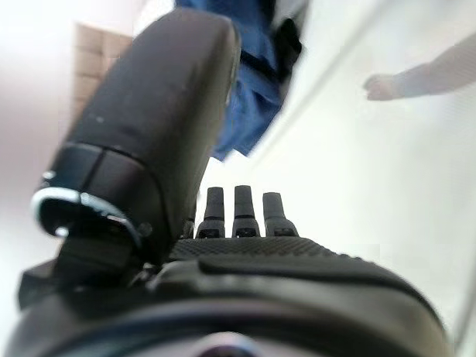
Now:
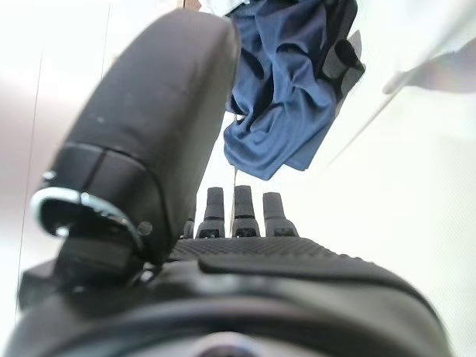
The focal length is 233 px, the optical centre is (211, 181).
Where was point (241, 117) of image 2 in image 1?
hidden
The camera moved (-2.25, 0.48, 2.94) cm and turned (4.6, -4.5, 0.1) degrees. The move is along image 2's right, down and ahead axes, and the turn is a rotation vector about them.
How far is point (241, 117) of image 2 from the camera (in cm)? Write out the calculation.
Same point in image 1: hidden, so can't triangulate
Estimated depth ≈ 46.5 cm
